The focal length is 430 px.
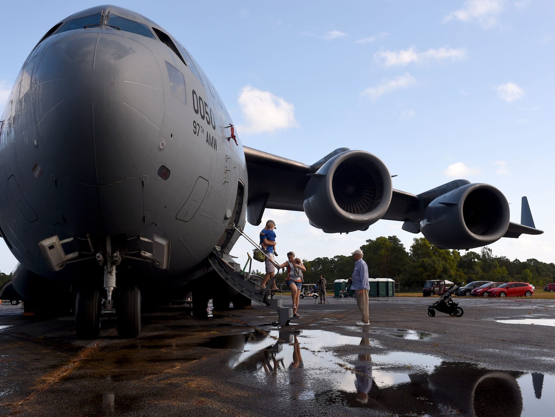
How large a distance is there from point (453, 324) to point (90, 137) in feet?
22.6

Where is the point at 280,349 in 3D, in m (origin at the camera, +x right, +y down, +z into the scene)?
(0.04, 1.59, 4.88)

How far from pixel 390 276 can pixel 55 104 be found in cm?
7970

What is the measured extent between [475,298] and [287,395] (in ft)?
94.6

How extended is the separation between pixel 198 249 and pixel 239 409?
3.99 m

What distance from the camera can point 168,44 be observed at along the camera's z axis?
239 inches

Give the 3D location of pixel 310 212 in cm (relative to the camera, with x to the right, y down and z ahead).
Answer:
(75, 9, 989)

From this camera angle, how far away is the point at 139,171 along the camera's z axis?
4.57 metres

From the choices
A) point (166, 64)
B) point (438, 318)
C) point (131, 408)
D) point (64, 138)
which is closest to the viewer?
point (131, 408)

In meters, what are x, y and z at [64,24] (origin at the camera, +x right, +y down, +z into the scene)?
(-2.82, -2.43, 5.67)

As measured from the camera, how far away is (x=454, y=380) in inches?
132

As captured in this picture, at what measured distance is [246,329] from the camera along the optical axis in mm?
6912

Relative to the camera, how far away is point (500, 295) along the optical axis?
32148 mm

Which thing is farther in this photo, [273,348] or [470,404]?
[273,348]

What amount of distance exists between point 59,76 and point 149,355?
3.03m

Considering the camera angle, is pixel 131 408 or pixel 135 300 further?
pixel 135 300

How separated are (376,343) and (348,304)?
12.8 meters

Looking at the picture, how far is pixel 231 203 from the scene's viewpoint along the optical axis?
23.5 ft

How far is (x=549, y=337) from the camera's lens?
20.1 feet

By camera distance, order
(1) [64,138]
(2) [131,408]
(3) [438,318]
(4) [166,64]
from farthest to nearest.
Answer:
(3) [438,318] > (4) [166,64] > (1) [64,138] > (2) [131,408]

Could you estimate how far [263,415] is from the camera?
8.42 feet

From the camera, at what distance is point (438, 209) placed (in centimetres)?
1147

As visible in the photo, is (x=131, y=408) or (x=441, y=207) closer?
(x=131, y=408)
